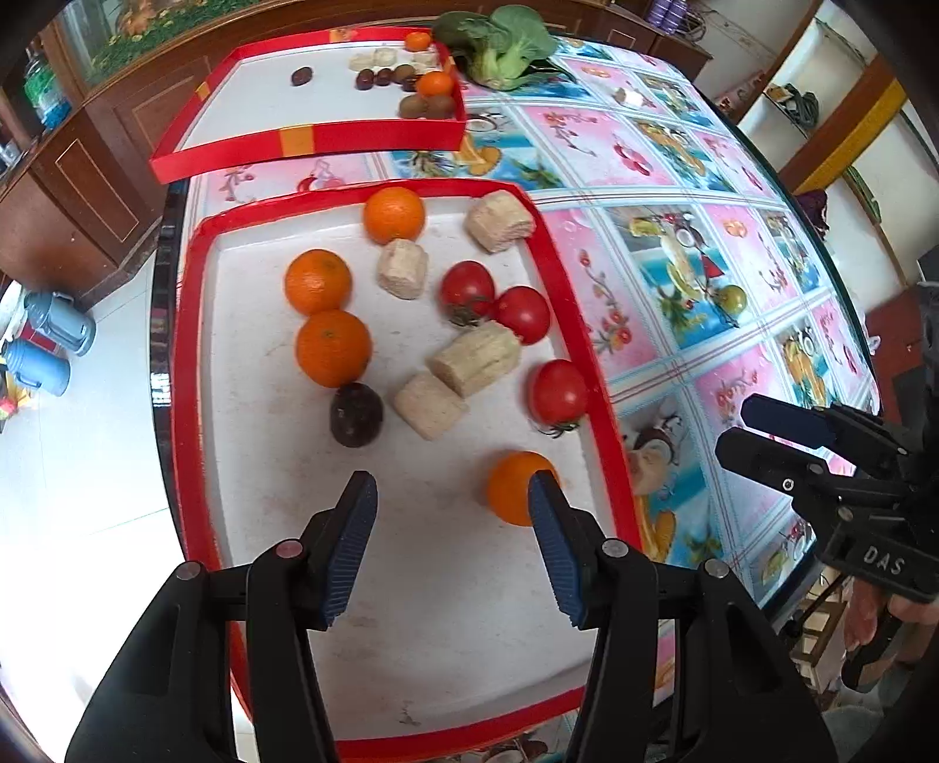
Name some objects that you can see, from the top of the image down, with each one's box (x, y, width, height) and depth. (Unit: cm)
orange fruit: [416, 71, 37, 26], 23.3 cm
white tray with red rim: [171, 178, 467, 582], 14.8 cm
orange fruit: [363, 186, 62, 59], 17.8 cm
beige root vegetable chunk: [465, 190, 70, 62], 18.5 cm
beige root vegetable chunk: [377, 239, 51, 61], 17.3 cm
orange fruit: [284, 249, 68, 66], 15.7 cm
red tomato: [440, 261, 55, 65], 17.4 cm
red tomato: [493, 286, 57, 59], 17.6 cm
orange fruit: [295, 309, 77, 79], 15.0 cm
beige root vegetable chunk: [428, 321, 93, 78], 16.3 cm
red tomato: [528, 359, 59, 78], 16.7 cm
beige root vegetable chunk: [393, 372, 75, 69], 15.6 cm
orange fruit: [487, 451, 73, 75], 15.0 cm

